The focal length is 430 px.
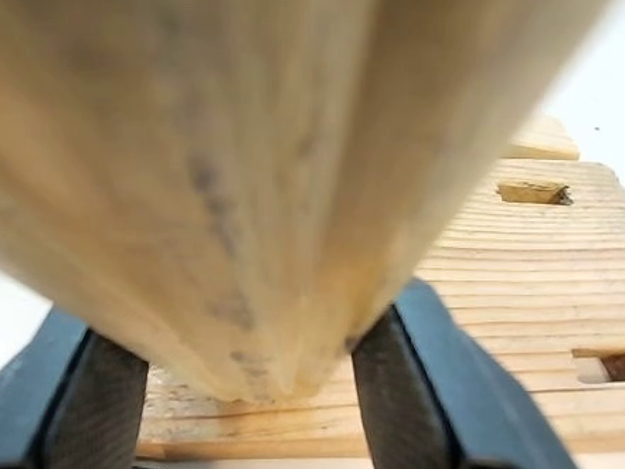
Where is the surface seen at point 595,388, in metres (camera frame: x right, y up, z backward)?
(0.084, -0.046, -0.137)

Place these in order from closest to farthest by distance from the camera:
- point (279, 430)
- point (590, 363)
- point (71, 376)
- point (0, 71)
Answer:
point (0, 71), point (71, 376), point (279, 430), point (590, 363)

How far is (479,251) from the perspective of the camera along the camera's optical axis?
154 millimetres

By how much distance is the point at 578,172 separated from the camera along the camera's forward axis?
186mm

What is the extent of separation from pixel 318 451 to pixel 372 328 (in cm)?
5.3

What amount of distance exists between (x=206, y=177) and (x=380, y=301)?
0.119ft

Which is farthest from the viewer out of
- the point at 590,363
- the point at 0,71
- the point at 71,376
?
the point at 590,363

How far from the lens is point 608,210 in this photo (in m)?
0.180

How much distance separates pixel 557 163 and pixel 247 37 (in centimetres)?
18.2

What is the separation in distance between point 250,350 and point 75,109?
0.152 ft

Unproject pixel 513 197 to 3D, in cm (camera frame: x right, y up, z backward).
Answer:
(7.7, 1.4, -17.8)

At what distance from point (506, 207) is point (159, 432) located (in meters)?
0.140

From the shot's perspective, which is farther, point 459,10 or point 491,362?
point 491,362

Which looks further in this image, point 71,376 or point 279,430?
point 279,430

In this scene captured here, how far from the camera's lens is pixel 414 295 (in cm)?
7.6

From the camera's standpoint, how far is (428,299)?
7.5 centimetres

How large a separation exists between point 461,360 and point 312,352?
0.024 m

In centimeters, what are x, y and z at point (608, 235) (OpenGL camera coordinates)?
(10.9, -0.1, -17.3)

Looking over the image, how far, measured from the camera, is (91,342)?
0.063 metres

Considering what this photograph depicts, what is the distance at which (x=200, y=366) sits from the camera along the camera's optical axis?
0.076 metres

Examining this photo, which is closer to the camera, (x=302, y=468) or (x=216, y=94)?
(x=216, y=94)

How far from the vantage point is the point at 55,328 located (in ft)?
0.211

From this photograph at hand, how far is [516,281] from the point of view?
5.90 inches
